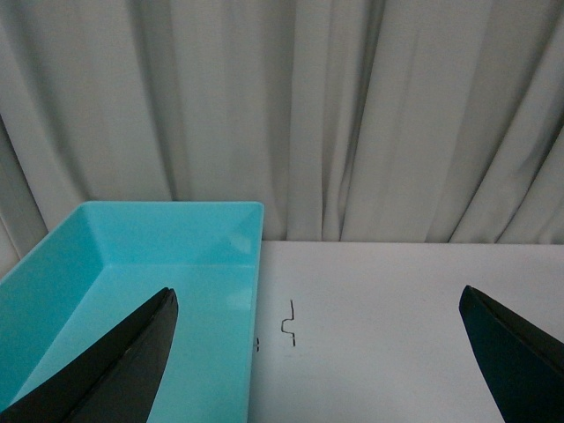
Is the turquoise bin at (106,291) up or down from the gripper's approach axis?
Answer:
It's down in the gripper's frame.
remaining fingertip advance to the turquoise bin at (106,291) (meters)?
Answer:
0.27 m along the approach axis.
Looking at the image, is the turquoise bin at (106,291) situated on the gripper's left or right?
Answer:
The answer is left.
